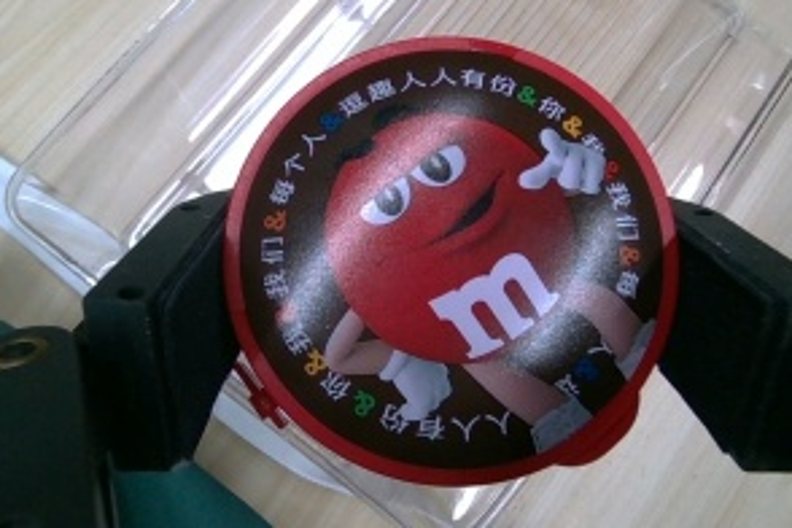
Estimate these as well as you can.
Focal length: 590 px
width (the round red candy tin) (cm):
6.5
